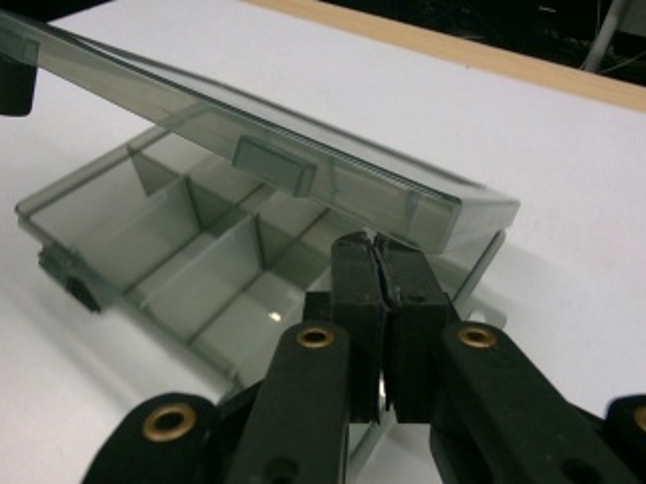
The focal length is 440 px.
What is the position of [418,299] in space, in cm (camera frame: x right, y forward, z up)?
(1.6, 7.3, -1.0)

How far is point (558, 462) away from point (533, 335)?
0.175 m

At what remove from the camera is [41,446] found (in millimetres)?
177

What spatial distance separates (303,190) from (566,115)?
311mm

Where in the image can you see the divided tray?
(180, 265)

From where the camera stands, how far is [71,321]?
8.54 inches

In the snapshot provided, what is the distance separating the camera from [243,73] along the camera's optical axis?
0.385 m

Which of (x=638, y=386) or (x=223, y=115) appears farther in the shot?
(x=638, y=386)

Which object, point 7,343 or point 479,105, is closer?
point 7,343

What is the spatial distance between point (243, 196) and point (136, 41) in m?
0.281

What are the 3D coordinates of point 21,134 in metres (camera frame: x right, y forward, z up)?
(-0.225, 0.330, 0.081)

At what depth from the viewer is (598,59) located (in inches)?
53.76

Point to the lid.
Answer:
[253,152]

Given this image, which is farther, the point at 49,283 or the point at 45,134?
the point at 45,134

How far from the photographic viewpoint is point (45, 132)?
331 mm

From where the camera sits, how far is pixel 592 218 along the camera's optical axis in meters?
0.252

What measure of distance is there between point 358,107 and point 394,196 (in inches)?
11.07

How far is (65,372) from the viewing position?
7.83 inches

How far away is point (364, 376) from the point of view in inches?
2.91
